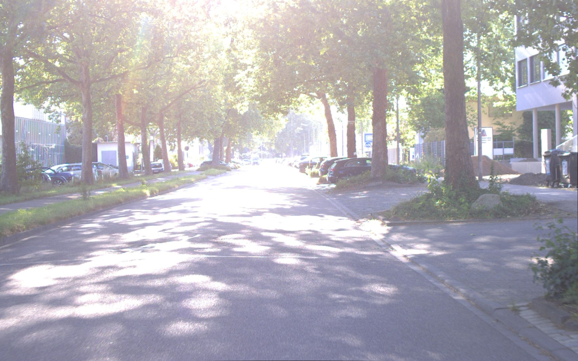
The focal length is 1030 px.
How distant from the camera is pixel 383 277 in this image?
13.6 metres

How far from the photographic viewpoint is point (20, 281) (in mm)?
13406

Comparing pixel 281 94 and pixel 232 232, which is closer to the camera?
pixel 232 232

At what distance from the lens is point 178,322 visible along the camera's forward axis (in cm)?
965

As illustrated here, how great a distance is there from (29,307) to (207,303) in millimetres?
1881

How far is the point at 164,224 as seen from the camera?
2439cm

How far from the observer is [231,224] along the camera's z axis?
78.4ft

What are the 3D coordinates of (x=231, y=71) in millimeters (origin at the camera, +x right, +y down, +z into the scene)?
(-3931, -7451, 73564)

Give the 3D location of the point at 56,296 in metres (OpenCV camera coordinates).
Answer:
(-2.63, 1.35, 11.76)

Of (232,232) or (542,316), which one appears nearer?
(542,316)

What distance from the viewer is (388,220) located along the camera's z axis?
2453 cm

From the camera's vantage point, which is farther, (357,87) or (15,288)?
(357,87)

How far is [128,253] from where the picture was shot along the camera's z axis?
16747mm

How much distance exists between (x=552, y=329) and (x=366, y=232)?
13.0 meters

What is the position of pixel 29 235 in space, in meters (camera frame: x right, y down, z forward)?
(-5.48, 1.23, 21.91)

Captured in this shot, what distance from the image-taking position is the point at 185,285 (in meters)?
12.5

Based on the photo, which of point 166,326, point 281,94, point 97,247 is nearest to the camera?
point 166,326

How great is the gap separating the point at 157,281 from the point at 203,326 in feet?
12.0

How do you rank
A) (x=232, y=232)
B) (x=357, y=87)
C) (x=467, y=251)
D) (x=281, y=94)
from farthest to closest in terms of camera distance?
(x=281, y=94)
(x=357, y=87)
(x=232, y=232)
(x=467, y=251)

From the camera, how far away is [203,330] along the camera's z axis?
9097mm

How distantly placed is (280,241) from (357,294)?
7.78 meters

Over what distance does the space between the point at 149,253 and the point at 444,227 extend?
7814 millimetres

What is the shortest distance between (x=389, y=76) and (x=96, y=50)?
1762 cm
